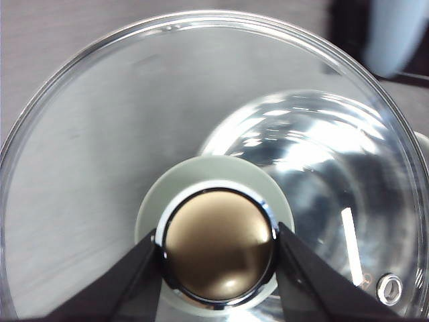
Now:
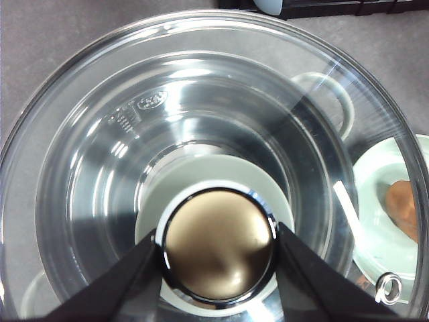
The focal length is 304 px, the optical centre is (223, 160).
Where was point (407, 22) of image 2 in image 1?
out of view
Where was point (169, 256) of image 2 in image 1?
moved
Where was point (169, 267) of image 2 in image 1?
moved
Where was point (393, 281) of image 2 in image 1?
moved
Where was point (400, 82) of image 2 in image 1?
out of view
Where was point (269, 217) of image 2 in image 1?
moved
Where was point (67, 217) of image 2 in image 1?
hidden
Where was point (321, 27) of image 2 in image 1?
[408, 92]
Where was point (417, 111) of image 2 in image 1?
out of view
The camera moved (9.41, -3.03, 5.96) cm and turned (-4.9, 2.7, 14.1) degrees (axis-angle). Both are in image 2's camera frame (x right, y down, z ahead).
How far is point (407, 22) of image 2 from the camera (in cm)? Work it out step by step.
In image 1: out of view, so can't triangulate
Depth by eye ≈ 44.0 cm
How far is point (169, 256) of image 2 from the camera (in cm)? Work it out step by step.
In image 1: it moved, so can't triangulate
Depth by eye ≈ 10.6 cm
